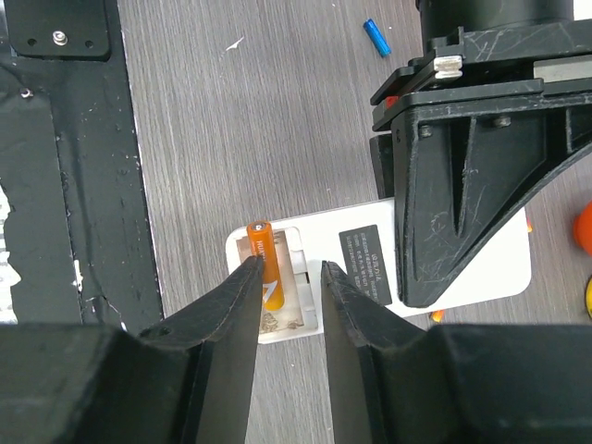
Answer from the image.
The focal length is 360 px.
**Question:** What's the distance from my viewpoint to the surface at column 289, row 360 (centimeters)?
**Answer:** 34.6

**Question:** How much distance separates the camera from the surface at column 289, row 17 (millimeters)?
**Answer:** 371

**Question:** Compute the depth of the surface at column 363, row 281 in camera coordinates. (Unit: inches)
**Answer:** 6.3

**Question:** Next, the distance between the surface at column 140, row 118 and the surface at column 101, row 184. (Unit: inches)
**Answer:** 2.6

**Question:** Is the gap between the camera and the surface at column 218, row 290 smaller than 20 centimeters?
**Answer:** Yes

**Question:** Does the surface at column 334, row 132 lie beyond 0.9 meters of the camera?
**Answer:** No

